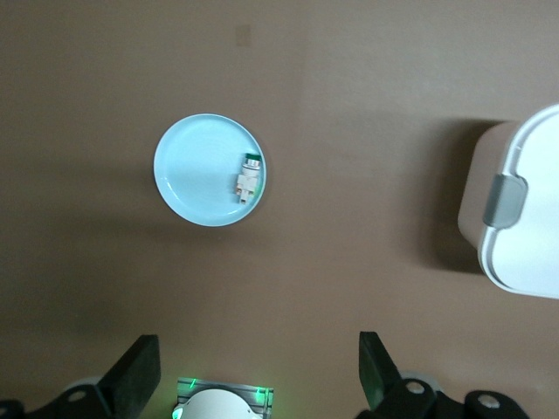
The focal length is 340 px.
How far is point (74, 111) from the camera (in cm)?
55.5
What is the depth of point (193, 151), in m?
0.559
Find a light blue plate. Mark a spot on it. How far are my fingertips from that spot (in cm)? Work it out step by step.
Where the fingertips would meet: at (261, 340), depth ~ 16.4 cm
Light blue plate: at (201, 152), depth ~ 55.9 cm
Forward = object depth - fingertip depth = 55.9 - 16.4 = 39.5 cm
Right of the fingertips ~ -12.4 cm
Down from the fingertips ~ -16.3 cm
Total distance = sqrt(forward**2 + right**2 + down**2) = sqrt(39.5**2 + (-12.4)**2 + (-16.3)**2) = 44.5 cm
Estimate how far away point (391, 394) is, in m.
0.104
